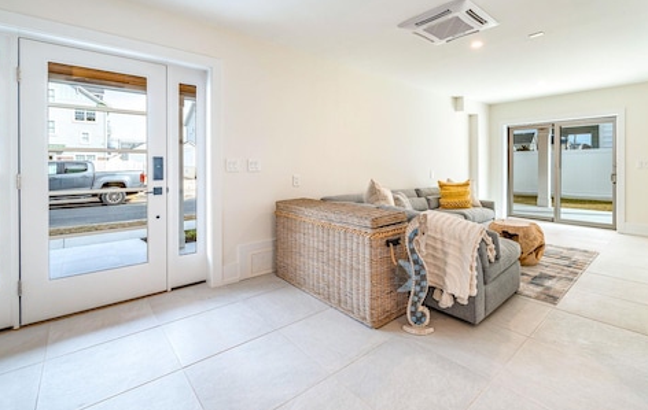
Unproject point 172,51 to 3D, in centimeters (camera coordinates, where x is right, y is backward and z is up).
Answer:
(-131, -263, 136)

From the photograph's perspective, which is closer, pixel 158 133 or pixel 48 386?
pixel 48 386

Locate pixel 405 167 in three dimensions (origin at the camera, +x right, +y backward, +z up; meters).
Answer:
(1.37, -4.91, 0.63)

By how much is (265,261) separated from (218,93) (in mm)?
1768

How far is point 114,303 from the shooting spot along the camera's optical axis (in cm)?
272

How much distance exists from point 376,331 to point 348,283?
0.40 metres

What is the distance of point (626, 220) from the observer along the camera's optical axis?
485 centimetres

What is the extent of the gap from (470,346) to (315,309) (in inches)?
45.9

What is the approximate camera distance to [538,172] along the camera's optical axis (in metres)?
5.93

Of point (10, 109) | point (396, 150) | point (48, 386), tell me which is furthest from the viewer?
point (396, 150)

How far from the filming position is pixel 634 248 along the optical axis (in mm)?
4005

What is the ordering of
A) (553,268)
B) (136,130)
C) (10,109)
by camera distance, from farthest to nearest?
(553,268) > (136,130) > (10,109)

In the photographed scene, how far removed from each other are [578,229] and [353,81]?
475 centimetres

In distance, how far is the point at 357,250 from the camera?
232 centimetres

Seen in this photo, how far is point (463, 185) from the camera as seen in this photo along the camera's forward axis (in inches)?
199

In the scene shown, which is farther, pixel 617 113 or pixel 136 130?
pixel 617 113

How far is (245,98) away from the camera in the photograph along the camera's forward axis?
3.04 meters

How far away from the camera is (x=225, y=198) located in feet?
10.00

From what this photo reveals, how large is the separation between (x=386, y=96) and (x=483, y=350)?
3547 millimetres

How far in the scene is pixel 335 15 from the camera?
8.37ft

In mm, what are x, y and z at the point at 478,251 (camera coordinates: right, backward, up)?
(1132, -2189, -328)

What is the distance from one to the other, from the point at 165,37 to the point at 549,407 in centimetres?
362

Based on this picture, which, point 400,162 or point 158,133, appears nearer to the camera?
point 158,133
